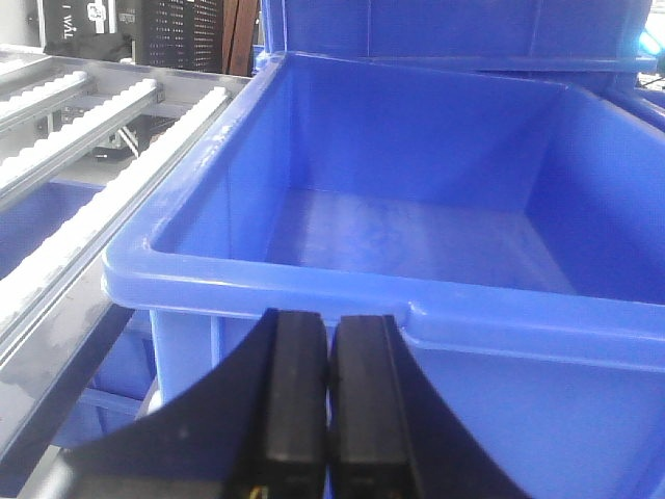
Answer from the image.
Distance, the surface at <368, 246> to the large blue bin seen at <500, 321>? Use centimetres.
37.0 centimeters.
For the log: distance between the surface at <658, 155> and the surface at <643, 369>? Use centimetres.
28.6 centimeters.
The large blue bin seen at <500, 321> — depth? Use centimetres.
18.0 centimeters.
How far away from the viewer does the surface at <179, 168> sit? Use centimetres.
27.2 centimeters.
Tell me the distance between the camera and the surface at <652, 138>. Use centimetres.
41.3 centimeters.
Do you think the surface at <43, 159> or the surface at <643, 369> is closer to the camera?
The surface at <643, 369>.
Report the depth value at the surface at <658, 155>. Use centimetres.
40.3 centimeters.
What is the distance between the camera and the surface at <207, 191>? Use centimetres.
27.4 centimeters.
